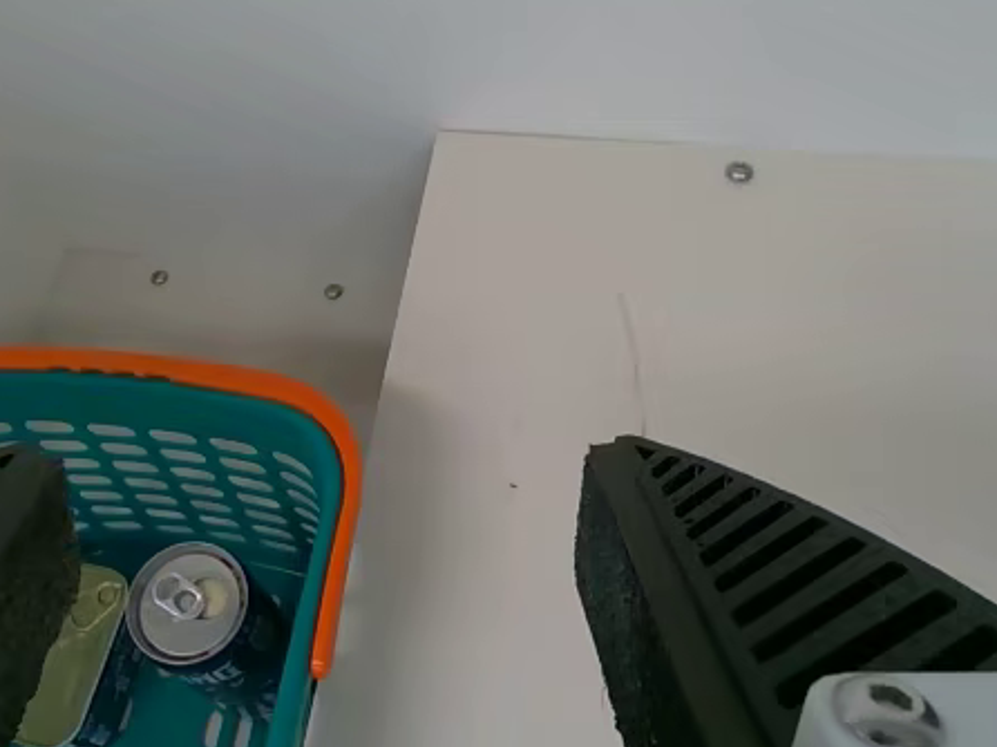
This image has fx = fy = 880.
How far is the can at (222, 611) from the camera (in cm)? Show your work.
Actual size ≈ 5.2 cm
Edge pixels: (184, 680), (245, 570)
Size in the image = √((245 - 184)² + (680 - 570)²) = 126 px
Distance = focal length × actual size / size in the image = 880 × 5.2 / 126 = 36.3 cm
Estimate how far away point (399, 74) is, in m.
0.48
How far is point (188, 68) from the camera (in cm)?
50.4
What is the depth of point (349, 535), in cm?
33.5
